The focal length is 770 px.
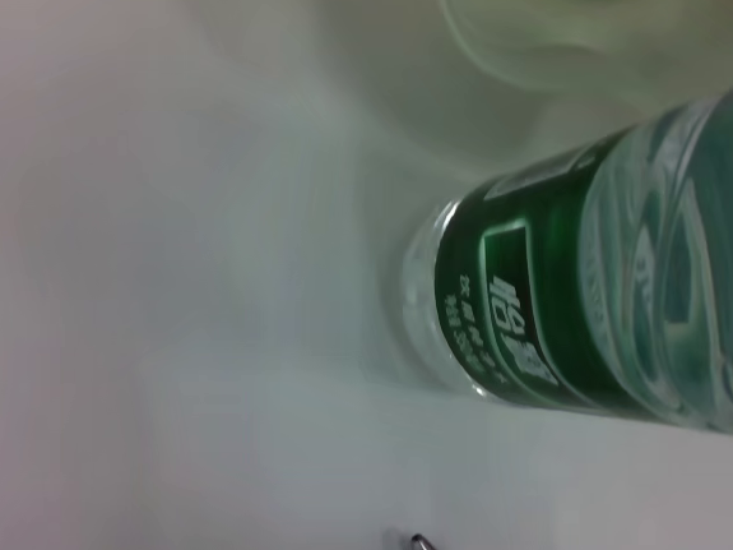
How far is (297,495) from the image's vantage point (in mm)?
195

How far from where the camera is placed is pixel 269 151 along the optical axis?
7.92 inches

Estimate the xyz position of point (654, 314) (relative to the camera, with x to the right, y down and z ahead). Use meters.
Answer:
(0.045, 0.006, 0.122)

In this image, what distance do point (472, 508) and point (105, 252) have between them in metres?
0.118

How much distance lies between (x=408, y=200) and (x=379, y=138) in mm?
19

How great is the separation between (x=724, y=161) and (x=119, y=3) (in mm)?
144

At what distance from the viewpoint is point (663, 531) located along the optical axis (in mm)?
235

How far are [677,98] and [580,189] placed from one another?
13.3 centimetres

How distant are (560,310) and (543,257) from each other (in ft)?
0.035

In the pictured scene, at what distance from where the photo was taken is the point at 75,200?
0.600 feet

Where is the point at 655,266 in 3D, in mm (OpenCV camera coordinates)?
(44, -1, 121)

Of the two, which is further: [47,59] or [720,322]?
[47,59]

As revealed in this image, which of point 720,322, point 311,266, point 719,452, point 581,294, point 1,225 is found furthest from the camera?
point 719,452

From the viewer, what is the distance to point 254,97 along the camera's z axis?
0.201 meters

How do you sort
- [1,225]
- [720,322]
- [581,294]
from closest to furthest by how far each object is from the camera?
[720,322], [581,294], [1,225]

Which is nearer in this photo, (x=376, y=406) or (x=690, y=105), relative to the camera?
(x=690, y=105)

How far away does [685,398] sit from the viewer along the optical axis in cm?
12.6

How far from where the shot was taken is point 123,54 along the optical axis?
0.190 metres

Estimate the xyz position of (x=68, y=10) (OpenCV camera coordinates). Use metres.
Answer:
(-0.071, -0.063, 0.186)

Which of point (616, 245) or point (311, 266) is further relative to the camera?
point (311, 266)

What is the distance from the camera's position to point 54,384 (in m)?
0.177

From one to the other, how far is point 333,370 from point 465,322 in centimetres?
4.5

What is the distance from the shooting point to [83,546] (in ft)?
0.577
